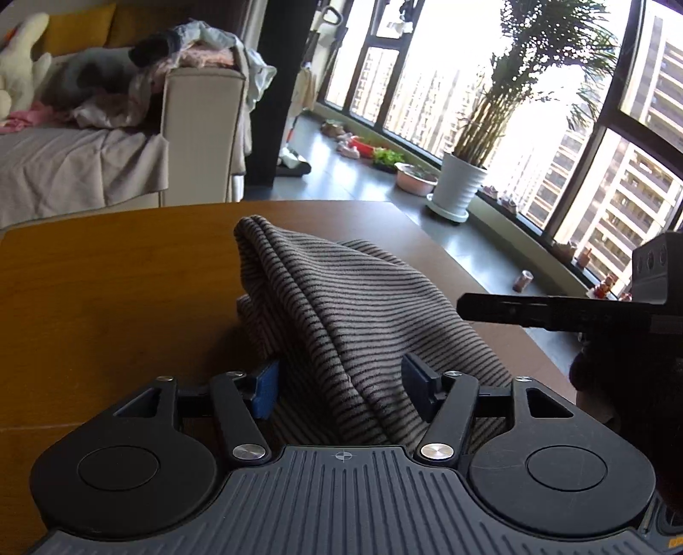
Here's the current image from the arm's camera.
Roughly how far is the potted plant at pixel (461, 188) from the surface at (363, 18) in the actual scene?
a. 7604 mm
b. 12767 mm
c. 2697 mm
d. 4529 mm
c.
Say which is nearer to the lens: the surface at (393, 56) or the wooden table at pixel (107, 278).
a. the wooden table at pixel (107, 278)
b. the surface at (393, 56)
a.
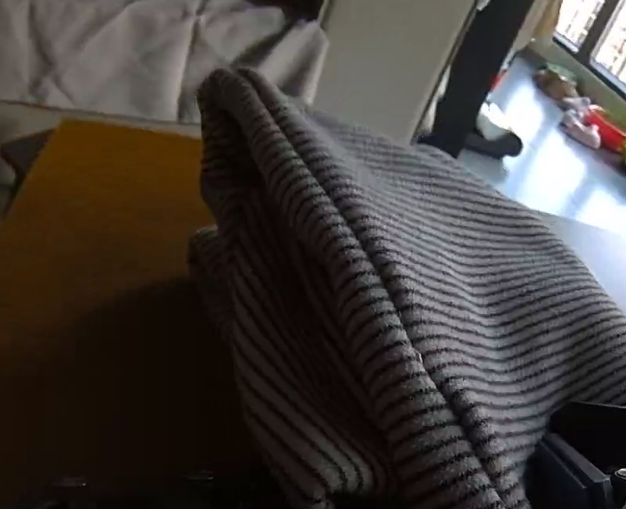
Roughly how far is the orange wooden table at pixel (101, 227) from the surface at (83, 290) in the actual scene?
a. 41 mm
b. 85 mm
a.
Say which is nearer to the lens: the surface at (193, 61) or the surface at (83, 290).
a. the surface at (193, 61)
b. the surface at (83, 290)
b.
